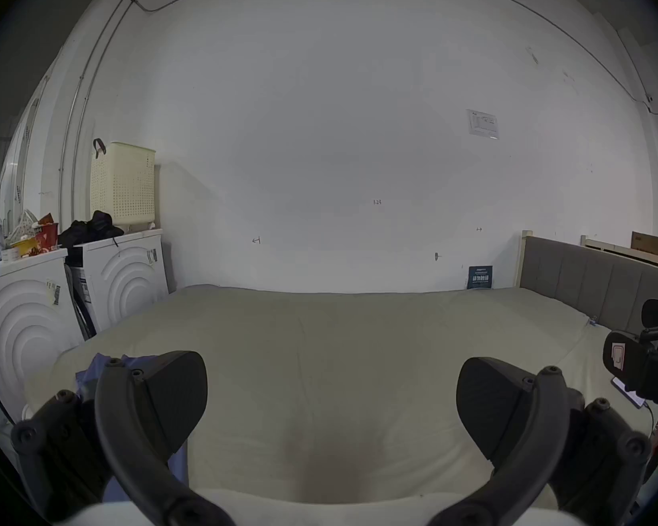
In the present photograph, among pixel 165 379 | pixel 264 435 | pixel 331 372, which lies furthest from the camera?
pixel 331 372

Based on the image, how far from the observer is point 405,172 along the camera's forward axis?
1.05 metres

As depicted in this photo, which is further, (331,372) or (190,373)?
(331,372)

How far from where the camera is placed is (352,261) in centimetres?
116.5

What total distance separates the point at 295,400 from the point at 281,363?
145 millimetres

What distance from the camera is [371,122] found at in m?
1.01

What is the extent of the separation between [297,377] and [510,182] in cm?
147.0

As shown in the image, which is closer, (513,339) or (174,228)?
(513,339)

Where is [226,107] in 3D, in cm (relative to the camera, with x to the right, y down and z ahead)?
(-60.6, -89.6, 102.3)

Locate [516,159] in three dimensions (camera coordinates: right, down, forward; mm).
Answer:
(1145, -621, 968)

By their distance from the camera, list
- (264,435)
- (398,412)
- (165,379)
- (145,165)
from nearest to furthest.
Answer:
(165,379) < (264,435) < (398,412) < (145,165)

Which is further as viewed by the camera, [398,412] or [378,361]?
[378,361]

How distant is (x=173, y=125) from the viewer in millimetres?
1053

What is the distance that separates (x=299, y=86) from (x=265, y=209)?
0.72 metres

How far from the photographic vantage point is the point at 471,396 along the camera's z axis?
70 mm

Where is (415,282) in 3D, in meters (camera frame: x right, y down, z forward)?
(0.466, 0.107, 1.168)

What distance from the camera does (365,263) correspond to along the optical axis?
1.16m

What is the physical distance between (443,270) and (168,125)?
193.7 centimetres

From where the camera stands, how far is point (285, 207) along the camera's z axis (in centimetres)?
113.1

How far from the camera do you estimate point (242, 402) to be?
16.53 inches

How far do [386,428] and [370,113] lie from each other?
4.193ft

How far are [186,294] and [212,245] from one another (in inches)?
12.80

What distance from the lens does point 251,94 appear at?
100.0 cm
